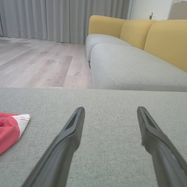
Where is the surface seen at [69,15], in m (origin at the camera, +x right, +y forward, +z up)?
(-0.536, 3.230, 1.783)

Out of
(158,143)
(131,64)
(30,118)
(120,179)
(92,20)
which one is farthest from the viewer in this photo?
(92,20)

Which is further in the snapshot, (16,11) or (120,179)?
(16,11)

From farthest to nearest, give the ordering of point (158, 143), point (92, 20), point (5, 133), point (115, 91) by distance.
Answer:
point (92, 20) > point (115, 91) > point (5, 133) > point (158, 143)

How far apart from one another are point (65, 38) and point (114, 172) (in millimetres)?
3608

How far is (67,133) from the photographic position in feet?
0.268

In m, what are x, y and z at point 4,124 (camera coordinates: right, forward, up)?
(-0.137, 0.220, -0.049)

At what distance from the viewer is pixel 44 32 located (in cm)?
336.4

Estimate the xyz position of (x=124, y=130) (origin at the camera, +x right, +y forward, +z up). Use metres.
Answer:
(0.055, 0.232, -0.067)

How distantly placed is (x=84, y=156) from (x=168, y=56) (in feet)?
3.800

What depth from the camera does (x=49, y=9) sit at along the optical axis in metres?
3.153

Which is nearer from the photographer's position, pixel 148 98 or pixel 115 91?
pixel 148 98

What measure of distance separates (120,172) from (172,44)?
1.160 m

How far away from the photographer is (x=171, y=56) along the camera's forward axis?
3.384 feet

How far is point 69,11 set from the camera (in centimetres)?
317.9

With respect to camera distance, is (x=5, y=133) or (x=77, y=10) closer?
(x=5, y=133)

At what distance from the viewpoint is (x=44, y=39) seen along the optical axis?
345.8 centimetres

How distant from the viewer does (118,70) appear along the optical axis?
668 mm

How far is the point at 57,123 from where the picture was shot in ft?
0.805

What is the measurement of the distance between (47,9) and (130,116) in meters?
3.621

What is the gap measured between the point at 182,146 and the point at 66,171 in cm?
21.3

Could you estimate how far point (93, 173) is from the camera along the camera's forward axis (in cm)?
16.4

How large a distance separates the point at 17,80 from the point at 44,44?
1.870m
